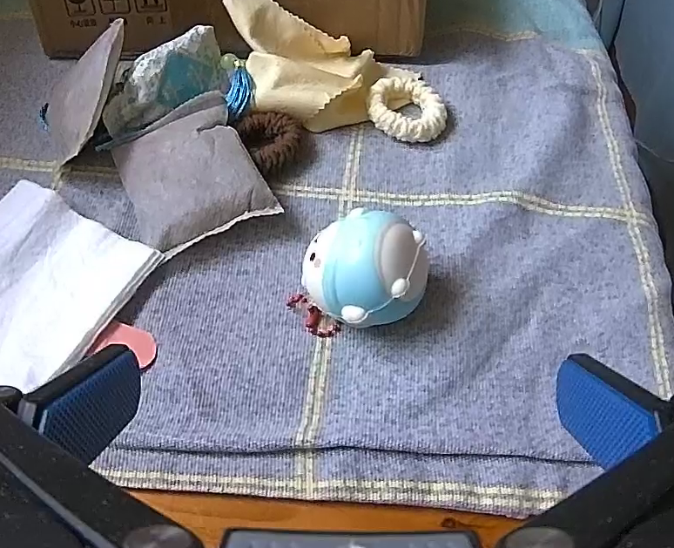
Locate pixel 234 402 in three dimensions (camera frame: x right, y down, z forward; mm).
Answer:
(-41, 51, 253)

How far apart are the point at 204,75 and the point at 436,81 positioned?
13.7 cm

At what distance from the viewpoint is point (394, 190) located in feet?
1.07

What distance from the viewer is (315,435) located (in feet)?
0.79

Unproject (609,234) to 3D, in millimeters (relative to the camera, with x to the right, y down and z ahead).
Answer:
(137, -18, 305)

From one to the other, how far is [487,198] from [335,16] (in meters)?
0.14

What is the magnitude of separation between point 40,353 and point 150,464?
70 millimetres

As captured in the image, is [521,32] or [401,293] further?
[521,32]

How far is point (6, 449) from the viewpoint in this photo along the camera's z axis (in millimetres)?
74

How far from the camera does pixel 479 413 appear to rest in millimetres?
246

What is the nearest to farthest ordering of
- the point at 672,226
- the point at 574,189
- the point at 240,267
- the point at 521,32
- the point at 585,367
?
the point at 585,367 → the point at 240,267 → the point at 574,189 → the point at 521,32 → the point at 672,226

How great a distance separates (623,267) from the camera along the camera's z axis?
293 millimetres

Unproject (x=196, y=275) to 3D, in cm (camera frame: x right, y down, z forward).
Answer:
(-6.4, 0.1, 29.0)

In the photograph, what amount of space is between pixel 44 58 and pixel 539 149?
1.068ft

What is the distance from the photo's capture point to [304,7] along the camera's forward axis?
355 mm

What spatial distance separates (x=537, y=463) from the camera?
0.23 m

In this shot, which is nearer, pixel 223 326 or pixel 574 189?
pixel 223 326

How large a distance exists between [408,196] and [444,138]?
0.05 metres

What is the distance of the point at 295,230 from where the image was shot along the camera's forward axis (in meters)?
0.31

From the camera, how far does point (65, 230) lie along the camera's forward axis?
11.59 inches

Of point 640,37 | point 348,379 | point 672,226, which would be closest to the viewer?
point 348,379

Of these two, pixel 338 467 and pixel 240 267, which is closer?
pixel 338 467

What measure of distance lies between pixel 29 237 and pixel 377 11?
0.753 feet
